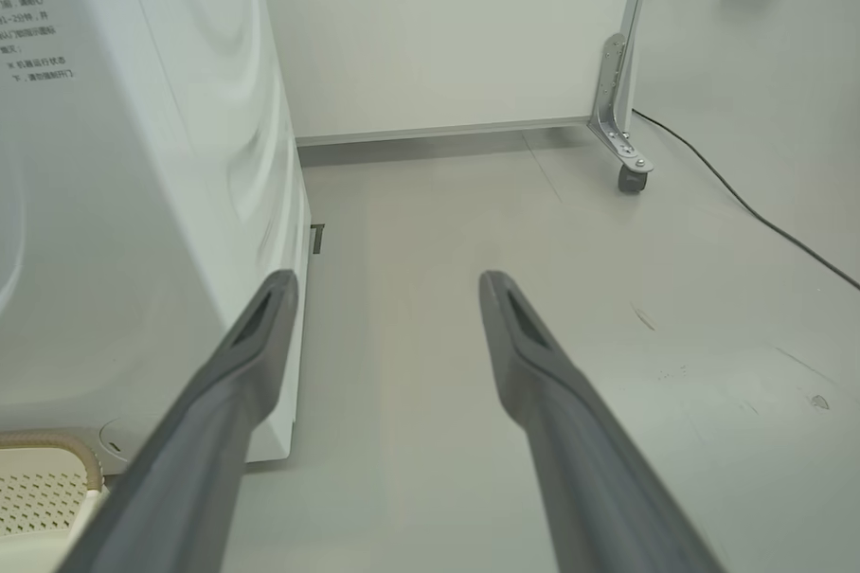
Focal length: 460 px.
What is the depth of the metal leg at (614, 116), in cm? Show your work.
Physical span ≈ 25.3 cm
Opposite edges: (602, 56), (629, 191)
Span in pixels = √((629 - 602)² + (191 - 56)²) = 138 px
Distance from the camera = focal length · physical span / span in pixels = 460 · 25.3 / 138 = 84.3 cm
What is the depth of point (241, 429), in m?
0.080
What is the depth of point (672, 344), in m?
0.575
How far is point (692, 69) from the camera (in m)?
1.242
